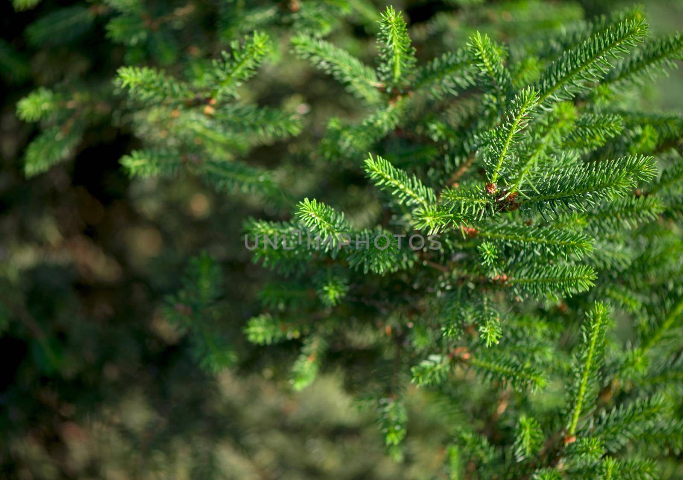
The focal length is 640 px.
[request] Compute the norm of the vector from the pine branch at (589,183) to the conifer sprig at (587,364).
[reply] ~4.7 inches
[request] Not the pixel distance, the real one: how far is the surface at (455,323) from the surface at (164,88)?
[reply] ~10.2 inches
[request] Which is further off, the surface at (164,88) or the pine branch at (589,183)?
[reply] The surface at (164,88)
